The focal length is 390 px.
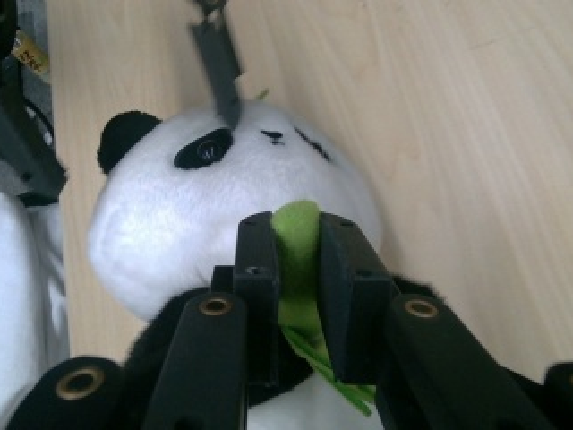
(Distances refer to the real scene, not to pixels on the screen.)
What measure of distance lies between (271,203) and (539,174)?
0.198 metres

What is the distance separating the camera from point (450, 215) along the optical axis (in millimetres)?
252

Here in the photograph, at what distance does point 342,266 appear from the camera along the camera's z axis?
8.0 cm

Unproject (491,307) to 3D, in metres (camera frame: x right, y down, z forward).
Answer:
(0.119, 0.054, 0.236)

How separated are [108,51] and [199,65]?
3.33 inches

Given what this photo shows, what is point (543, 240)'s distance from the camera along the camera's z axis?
0.796 ft

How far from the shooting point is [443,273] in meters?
0.243

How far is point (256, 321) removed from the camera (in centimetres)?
7.6

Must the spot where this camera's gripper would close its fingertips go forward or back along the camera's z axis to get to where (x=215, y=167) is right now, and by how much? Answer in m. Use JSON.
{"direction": "forward", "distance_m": 0.038}

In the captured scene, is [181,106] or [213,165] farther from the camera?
[181,106]

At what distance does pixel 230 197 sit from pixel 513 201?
19.4cm

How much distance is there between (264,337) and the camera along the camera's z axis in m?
0.077

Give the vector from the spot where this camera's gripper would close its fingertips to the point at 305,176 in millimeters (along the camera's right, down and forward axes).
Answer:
(7, -21, 39)

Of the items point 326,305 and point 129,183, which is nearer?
point 326,305

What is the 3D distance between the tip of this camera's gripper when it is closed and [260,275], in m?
0.039

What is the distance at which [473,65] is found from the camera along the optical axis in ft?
0.913

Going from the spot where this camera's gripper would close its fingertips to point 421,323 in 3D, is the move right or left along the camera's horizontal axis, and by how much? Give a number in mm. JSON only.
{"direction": "right", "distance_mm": 22}

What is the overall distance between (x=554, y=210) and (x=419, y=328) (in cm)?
23.0

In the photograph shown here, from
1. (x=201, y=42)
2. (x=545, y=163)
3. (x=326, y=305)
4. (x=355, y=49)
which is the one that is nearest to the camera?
(x=326, y=305)

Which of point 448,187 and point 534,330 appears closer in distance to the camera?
point 534,330

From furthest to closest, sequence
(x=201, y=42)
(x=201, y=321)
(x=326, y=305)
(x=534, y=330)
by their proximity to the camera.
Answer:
(x=534, y=330) → (x=201, y=42) → (x=326, y=305) → (x=201, y=321)

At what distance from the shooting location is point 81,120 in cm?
29.9

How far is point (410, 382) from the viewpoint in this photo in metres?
0.060

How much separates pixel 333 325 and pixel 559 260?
0.215 m

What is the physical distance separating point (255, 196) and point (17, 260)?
0.295 meters

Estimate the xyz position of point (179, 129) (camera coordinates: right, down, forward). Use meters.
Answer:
(-0.048, -0.038, 0.172)

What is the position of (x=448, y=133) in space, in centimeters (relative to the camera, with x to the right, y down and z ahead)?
(10.7, -5.4, 26.7)
